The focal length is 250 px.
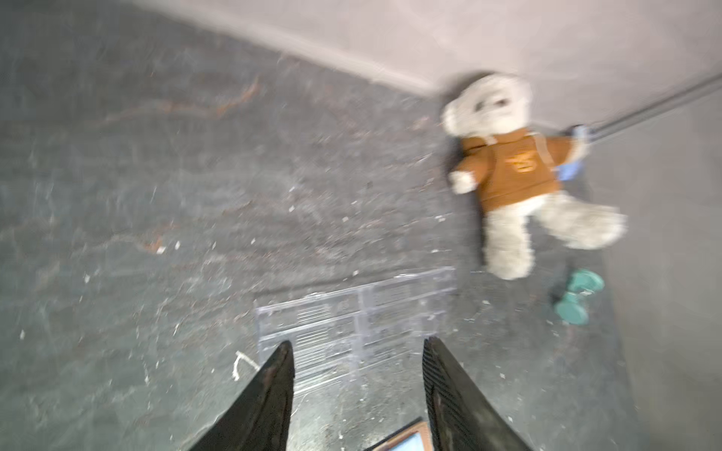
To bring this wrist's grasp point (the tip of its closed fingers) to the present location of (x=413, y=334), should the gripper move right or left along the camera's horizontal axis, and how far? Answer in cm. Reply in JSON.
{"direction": "right", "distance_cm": 7.4}

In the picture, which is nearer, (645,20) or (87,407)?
(87,407)

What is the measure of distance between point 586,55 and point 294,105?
1.628ft

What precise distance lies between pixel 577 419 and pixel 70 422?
68.3 cm

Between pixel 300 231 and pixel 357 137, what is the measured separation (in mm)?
157

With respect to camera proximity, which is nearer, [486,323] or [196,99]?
[196,99]

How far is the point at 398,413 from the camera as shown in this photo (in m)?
0.32

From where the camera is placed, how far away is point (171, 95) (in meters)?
0.29

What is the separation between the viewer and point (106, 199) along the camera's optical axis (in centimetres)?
24.8

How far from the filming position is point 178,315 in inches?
9.90

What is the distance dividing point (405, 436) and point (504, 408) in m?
0.18

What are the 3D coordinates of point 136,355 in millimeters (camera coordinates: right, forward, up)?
(-207, 234, -122)

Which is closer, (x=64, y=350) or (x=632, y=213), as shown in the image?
(x=64, y=350)

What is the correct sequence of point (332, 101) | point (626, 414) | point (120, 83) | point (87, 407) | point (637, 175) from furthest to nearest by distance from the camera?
point (637, 175) > point (626, 414) > point (332, 101) > point (120, 83) > point (87, 407)

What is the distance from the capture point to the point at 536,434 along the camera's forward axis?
0.40 m

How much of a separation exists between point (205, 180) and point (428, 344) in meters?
0.29

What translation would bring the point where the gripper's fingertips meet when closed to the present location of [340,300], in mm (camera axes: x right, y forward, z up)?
(-25, 224, -51)

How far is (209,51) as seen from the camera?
0.32 metres

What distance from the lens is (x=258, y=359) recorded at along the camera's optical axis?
0.27 meters

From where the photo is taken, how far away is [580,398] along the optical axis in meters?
0.46

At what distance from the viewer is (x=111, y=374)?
0.23 metres

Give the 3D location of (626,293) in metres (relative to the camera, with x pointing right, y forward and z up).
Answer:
(0.610, 0.580, -0.172)

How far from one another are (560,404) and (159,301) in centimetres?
61.4

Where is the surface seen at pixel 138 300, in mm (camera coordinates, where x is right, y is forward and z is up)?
(-212, 242, -77)

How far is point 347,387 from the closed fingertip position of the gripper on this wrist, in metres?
0.25

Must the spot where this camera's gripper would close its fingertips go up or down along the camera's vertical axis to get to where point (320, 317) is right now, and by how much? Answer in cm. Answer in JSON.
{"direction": "down", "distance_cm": 6.5}

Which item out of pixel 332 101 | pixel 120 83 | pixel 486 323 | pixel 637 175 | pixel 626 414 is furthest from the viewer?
pixel 637 175
